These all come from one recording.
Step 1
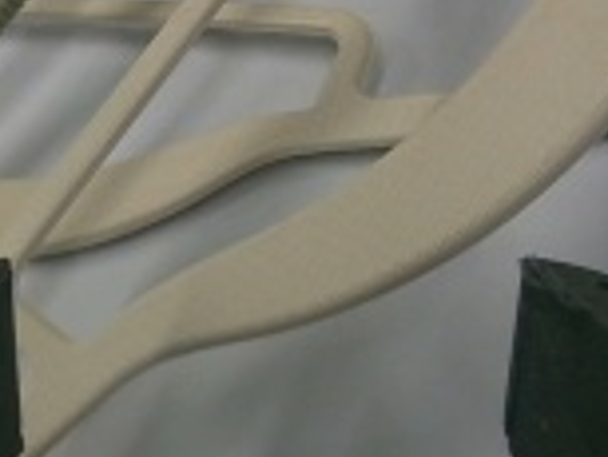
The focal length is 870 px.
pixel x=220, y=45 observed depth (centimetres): 19.5
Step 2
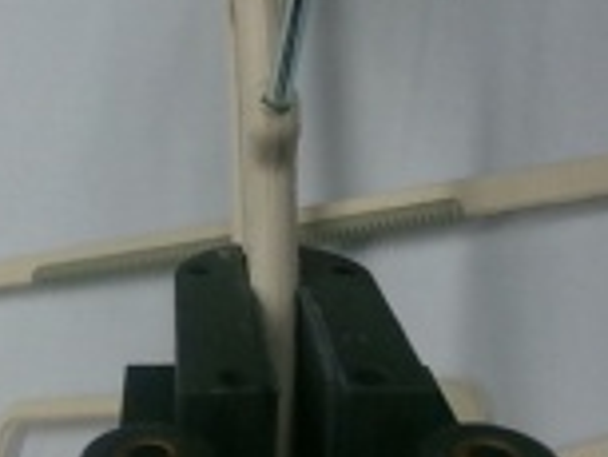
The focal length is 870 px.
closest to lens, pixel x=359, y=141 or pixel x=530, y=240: pixel x=530, y=240
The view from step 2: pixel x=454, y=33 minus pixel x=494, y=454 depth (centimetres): 21.5
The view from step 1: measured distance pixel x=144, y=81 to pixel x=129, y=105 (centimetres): 0.7
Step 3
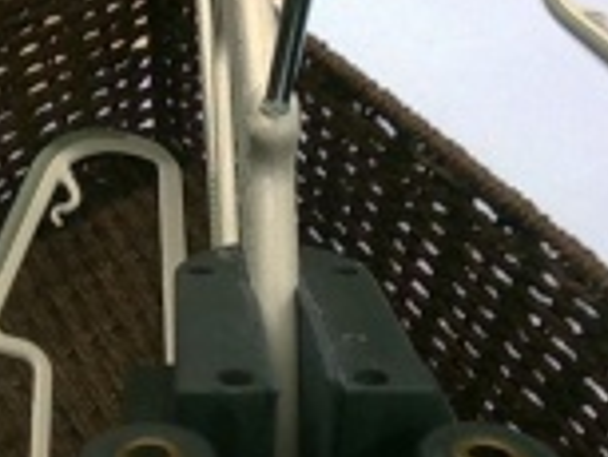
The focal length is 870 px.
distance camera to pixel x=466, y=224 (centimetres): 26.9
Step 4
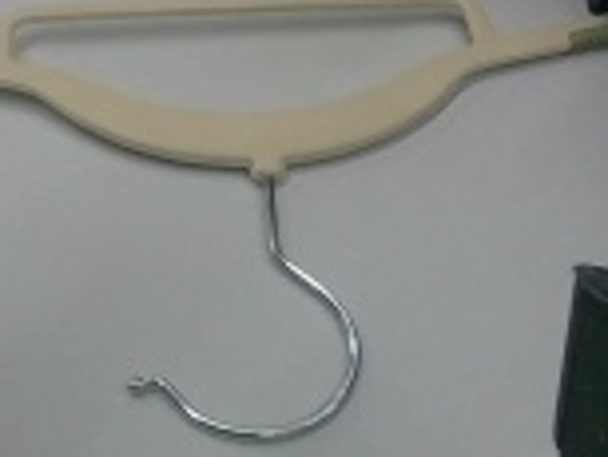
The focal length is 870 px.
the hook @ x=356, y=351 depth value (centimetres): 20.2
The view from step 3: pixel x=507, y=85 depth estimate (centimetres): 47.8
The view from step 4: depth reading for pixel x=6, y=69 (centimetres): 25.1
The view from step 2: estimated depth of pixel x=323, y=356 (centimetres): 8.5
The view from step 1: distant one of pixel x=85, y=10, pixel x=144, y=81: pixel x=85, y=10
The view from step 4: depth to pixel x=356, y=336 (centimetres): 20.4
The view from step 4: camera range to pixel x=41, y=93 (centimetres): 24.5
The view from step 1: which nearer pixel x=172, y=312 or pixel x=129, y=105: pixel x=172, y=312
